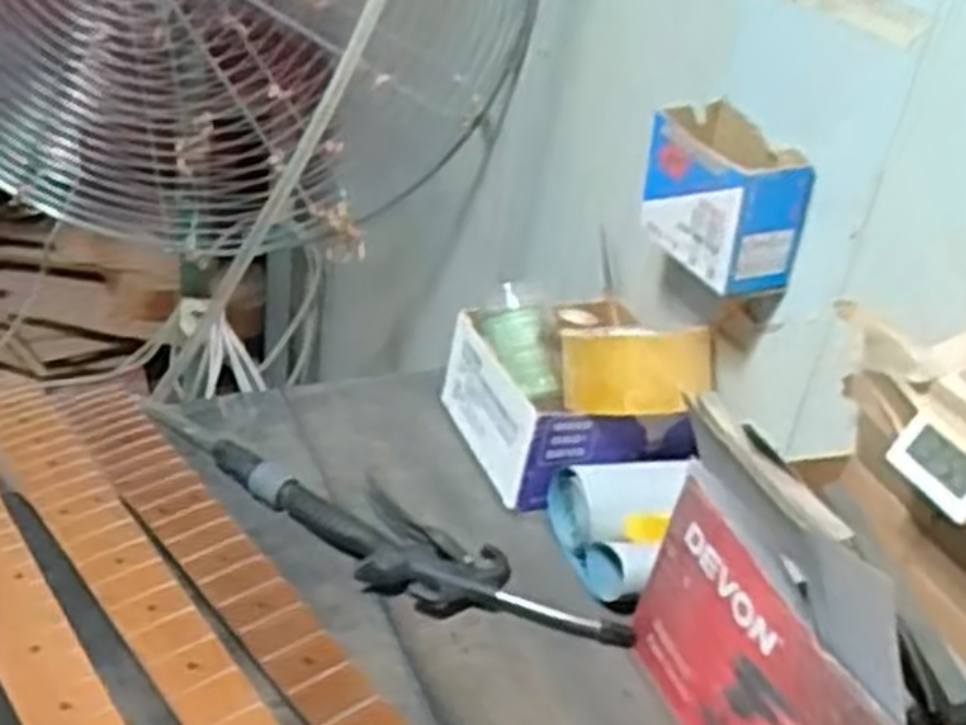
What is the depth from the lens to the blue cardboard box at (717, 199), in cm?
75.7
